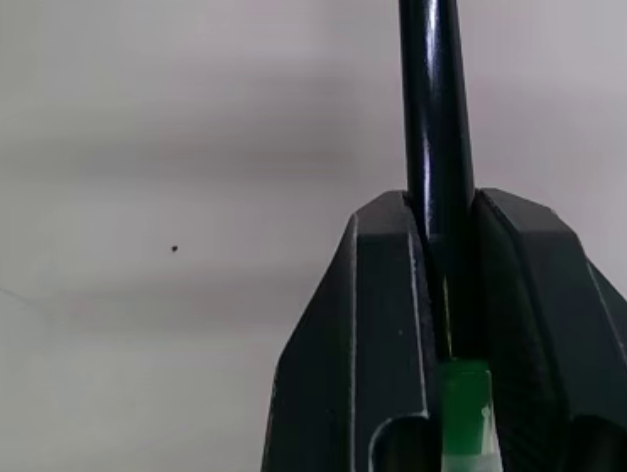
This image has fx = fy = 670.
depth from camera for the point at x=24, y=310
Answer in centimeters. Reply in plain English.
Measured from the camera, the point at x=24, y=310 is 17.1 cm away.
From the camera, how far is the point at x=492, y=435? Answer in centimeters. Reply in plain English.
The distance between the lens and the point at x=492, y=435 is 8.8 cm.
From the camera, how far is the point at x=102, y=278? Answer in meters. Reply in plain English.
The point at x=102, y=278 sits 0.179 m from the camera.
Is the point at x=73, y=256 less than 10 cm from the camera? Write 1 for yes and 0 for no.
0
